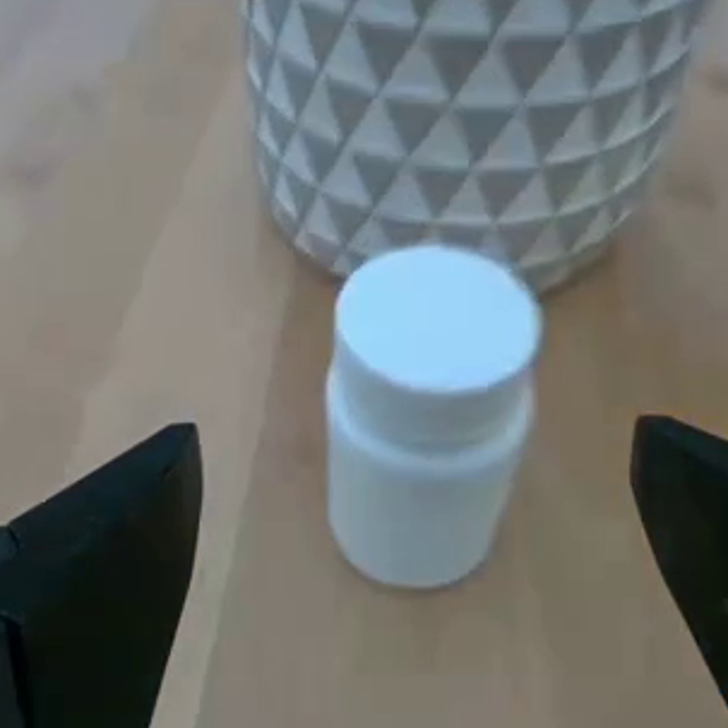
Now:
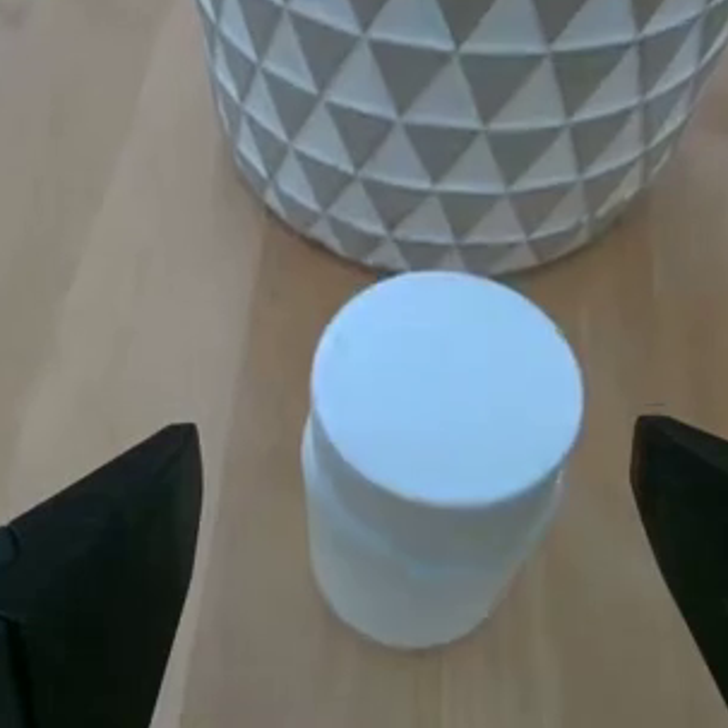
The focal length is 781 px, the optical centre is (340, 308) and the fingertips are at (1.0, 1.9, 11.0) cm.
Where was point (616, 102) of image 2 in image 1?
[578, 149]
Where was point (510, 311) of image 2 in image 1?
[489, 277]
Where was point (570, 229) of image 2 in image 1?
[550, 263]
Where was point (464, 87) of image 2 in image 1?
[457, 133]
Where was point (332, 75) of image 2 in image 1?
[354, 126]
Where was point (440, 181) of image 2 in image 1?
[440, 215]
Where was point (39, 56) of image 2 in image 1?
[109, 134]
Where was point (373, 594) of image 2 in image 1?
[384, 517]
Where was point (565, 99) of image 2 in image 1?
[537, 145]
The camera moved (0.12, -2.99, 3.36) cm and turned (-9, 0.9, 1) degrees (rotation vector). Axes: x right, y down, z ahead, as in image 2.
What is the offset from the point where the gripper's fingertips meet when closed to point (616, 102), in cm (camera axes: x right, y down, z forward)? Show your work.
In image 1: (578, 149)
Lens distortion: small
Without the rotation = (578, 149) rotated by (9, -0.9, -1) degrees = (571, 13)
Disparity in y = 13 - 102 = -89 px
Pixels from centre = 13 - 308 = -295 px
Depth = (focal length * move down - pixels from centre * move ahead) / disparity = (781 * (-2.99) - (-295) * 3.36) / (-89) = (-2335.19 - (-991.2)) / (-89) = -1343.99 / (-89) = 15.1 cm
Right of the camera = (x - centre x) * depth / focal length = (616 - 340) * 15.1 / 781 = 5.3 cm
Down from the camera = (y - centre y) * depth / focal length = (102 - 308) * 15.1 / 781 = -4.0 cm
Offset = (right, down, depth) - fingertips = (5.3, -4.0, 15.1) - (1.0, 1.9, 11.0) = (4.3, -5.9, 4.1) cm
Between the fingers? no
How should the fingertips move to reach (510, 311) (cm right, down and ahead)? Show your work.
In image 1: (489, 277)
Lens distortion: small
Without the rotation = (489, 277) rotated by (9, -0.9, -1) degrees = (477, 150)
Disparity in y = 150 - 311 = -161 px
Pixels from centre = 150 - 308 = -158 px
Depth = (focal length * move down - pixels from centre * move ahead) / disparity = (781 * (-2.99) - (-158) * 3.36) / (-161) = (-2335.19 - (-530.88)) / (-161) = -1804.31 / (-161) = 11.2 cm
Right of the camera = (x - centre x) * depth / focal length = (510 - 340) * 11.2 / 781 = 2.4 cm
Down from the camera = (y - centre y) * depth / focal length = (311 - 308) * 11.2 / 781 = 0.0 cm
Offset = (right, down, depth) - fingertips = (2.4, 0.0, 11.2) - (1.0, 1.9, 11.0) = (1.4, -1.9, 0.2) cm
Between the fingers? maybe
